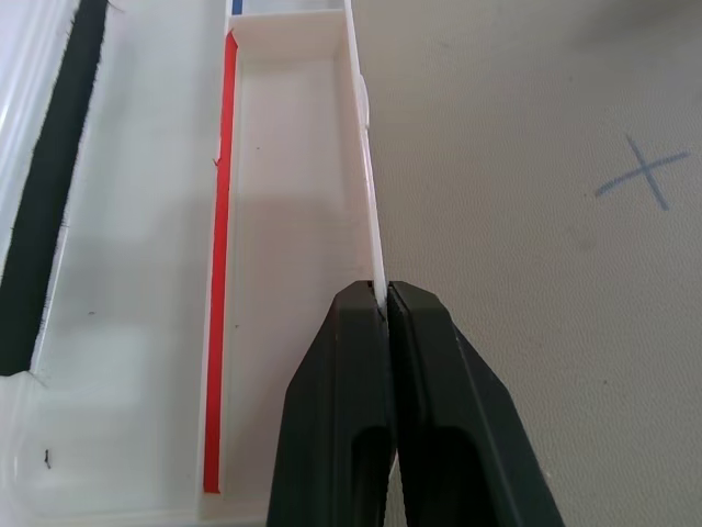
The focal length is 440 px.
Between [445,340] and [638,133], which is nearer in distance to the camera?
[445,340]

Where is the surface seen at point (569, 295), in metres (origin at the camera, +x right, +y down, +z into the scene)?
(0.064, 0.008, 0.124)

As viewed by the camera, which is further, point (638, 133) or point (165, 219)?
point (638, 133)

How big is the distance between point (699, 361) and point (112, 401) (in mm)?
155

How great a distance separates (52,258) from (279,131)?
0.07 m

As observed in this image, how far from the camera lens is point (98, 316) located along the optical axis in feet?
0.37

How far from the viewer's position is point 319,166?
129mm

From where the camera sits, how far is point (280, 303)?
0.11 meters

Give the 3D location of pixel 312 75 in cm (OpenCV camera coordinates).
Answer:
(-1.2, -6.3, 14.2)

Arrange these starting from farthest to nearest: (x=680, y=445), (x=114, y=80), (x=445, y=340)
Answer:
(x=114, y=80), (x=680, y=445), (x=445, y=340)

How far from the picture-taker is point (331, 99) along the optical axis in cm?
13.7

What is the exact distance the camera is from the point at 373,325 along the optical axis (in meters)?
0.07

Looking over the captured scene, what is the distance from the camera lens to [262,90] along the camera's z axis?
0.456ft

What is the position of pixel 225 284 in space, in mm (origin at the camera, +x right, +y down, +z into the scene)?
(-33, 5, 115)

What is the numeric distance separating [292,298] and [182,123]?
6.9 centimetres

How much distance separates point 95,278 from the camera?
117mm

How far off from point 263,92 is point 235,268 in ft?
0.20

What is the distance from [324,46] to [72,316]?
0.367ft

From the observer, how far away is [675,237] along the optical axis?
0.441 feet

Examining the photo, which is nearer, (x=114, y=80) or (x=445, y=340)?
(x=445, y=340)

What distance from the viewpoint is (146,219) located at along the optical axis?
123 mm

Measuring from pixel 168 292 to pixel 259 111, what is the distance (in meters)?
0.06

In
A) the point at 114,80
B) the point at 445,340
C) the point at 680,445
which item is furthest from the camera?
the point at 114,80
